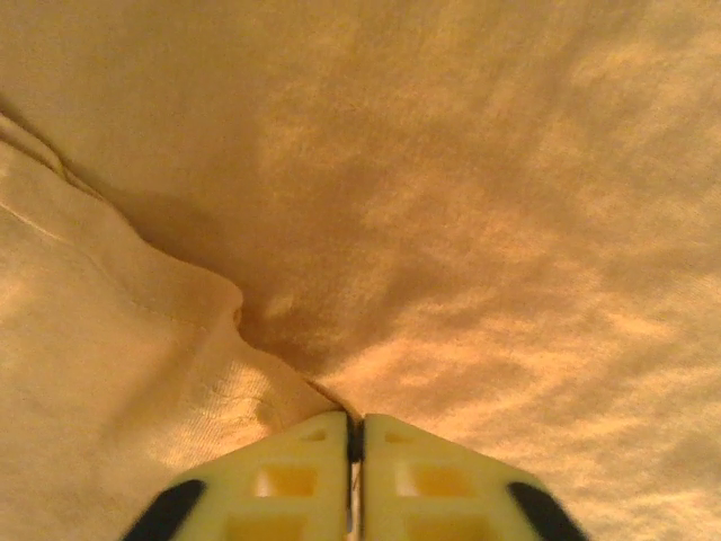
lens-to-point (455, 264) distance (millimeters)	108
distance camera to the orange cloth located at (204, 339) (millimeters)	108
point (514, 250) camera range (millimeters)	108
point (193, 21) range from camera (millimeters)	90
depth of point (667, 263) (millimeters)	111
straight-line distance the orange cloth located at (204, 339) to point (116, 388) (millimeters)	31
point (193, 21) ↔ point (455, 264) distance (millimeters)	78
